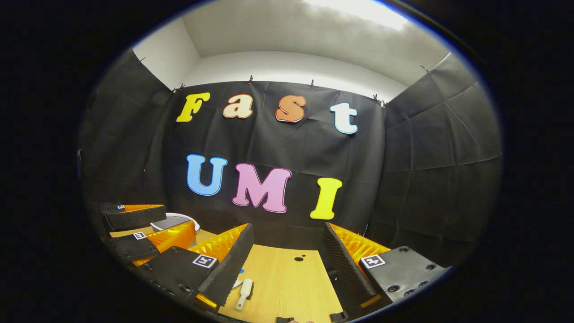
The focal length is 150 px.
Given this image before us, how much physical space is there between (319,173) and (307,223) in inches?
12.82

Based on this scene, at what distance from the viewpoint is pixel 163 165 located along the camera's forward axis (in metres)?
0.747

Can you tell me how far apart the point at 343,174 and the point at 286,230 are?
485 millimetres

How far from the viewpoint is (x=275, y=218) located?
747 mm

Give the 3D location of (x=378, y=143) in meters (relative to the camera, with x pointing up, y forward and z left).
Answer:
(0.147, 0.744, -0.550)

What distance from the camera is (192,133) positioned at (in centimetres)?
76.8

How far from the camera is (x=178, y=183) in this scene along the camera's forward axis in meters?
0.753

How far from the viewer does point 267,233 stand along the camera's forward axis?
0.743 m

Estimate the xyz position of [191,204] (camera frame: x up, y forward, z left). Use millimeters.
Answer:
(-288, 748, 626)

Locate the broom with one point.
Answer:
(244,292)

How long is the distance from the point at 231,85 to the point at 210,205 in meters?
0.891

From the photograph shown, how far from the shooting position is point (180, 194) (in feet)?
2.461

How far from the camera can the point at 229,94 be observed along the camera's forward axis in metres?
0.784

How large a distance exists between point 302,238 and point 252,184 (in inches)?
18.46

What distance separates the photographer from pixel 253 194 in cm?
74.0
